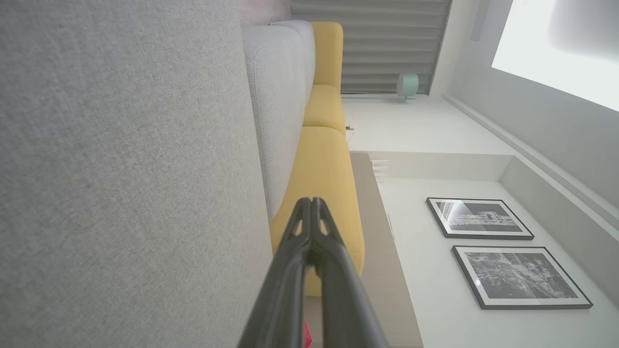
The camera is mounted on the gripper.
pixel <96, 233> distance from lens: 130 mm
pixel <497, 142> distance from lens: 2223 mm
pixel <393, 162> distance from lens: 2108 mm
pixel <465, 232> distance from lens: 1608 mm
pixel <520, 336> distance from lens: 1075 mm
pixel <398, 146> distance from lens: 2127 mm
